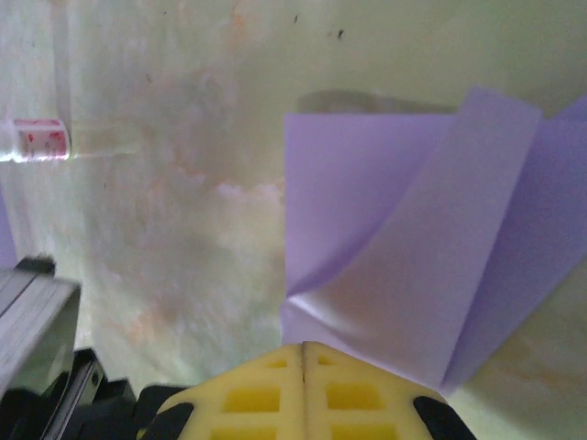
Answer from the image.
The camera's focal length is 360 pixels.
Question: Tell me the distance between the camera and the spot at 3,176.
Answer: About 47.3 cm from the camera.

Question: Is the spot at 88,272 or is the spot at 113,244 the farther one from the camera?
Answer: The spot at 88,272 is further.

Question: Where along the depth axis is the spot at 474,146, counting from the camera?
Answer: About 7.6 cm from the camera.

